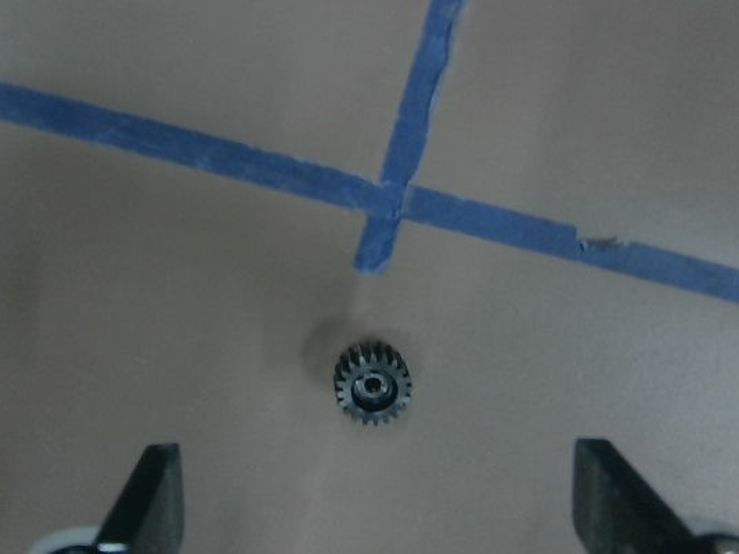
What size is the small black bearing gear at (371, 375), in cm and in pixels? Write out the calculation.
Actual span ≈ 2.3 cm
Edges: (365, 344), (380, 421)
Span in pixels = √((380 - 365)² + (421 - 344)²) = 78 px
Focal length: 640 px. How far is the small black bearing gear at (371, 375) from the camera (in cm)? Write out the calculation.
Distance from the camera = focal length · actual span / span in pixels = 640 · 2.3 / 78 = 18.9 cm
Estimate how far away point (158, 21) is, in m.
0.167
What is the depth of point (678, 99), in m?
0.179
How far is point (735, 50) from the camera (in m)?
0.177
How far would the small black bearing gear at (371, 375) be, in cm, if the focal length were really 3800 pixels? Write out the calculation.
Distance from the camera = focal length · actual span / span in pixels = 3800 · 2.3 / 78 = 112.1 cm
